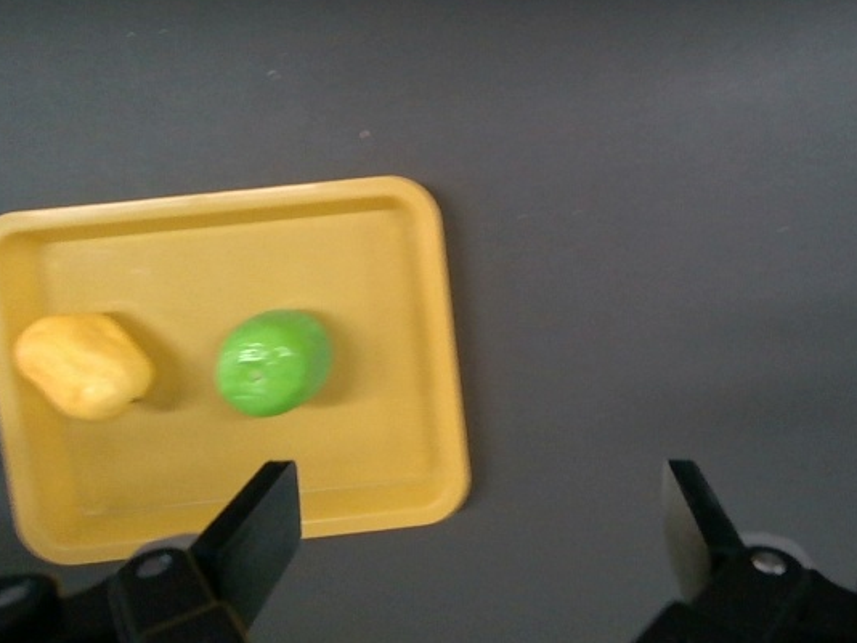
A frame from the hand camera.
The physical width of the apple comes out to 76 mm.
The real-world width of the potato is close to 87 mm.
The estimated depth of the tray from the camera is 477 mm.
